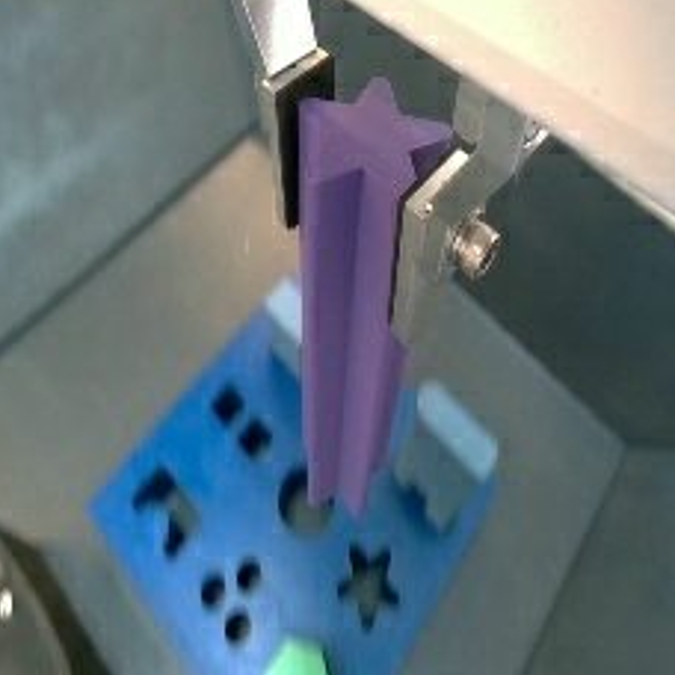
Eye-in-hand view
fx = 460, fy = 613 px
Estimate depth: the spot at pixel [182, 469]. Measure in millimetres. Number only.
362
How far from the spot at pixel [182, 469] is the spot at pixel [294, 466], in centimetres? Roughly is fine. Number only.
9
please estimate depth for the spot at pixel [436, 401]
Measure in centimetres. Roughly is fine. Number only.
28
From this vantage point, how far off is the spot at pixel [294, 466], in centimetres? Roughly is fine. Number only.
37
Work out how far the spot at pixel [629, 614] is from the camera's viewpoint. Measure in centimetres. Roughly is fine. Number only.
34
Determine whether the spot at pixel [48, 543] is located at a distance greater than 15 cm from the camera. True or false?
true
